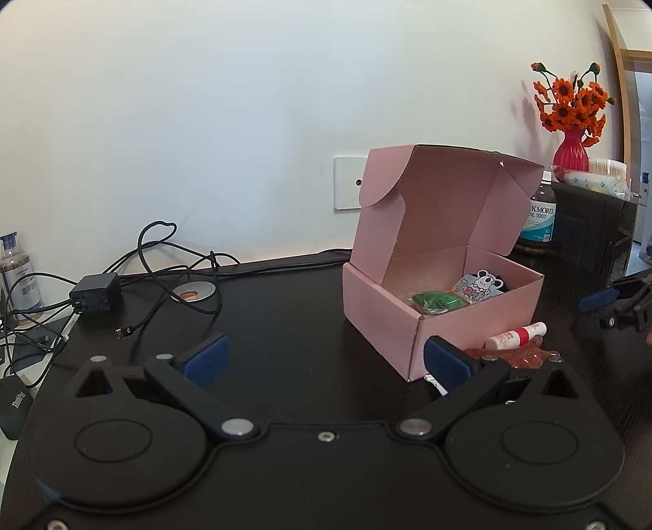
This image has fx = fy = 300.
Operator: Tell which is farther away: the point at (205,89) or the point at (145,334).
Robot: The point at (205,89).
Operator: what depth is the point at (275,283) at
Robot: About 389 millimetres.
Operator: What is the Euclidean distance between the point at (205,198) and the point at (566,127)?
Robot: About 829 millimetres.
